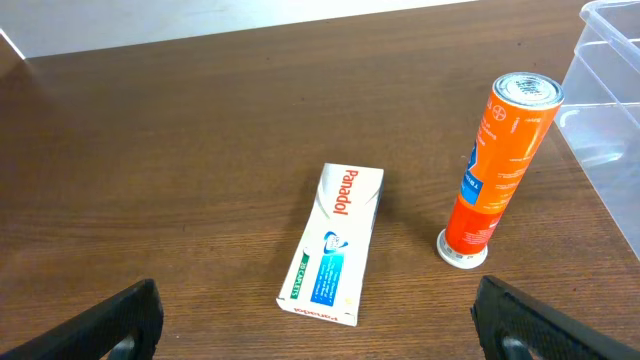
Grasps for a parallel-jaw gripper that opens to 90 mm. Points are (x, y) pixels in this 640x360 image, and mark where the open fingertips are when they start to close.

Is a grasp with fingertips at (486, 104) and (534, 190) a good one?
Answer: Yes

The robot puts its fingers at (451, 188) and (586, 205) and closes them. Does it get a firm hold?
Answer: No

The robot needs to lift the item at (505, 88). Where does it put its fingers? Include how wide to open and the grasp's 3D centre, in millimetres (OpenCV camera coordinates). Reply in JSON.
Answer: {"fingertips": [[437, 136], [579, 142]], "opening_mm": 65, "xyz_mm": [92, -21, 160]}

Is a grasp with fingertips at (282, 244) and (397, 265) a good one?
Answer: Yes

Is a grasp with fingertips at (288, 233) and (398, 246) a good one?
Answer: Yes

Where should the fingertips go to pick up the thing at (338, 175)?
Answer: [[298, 234], [386, 249]]

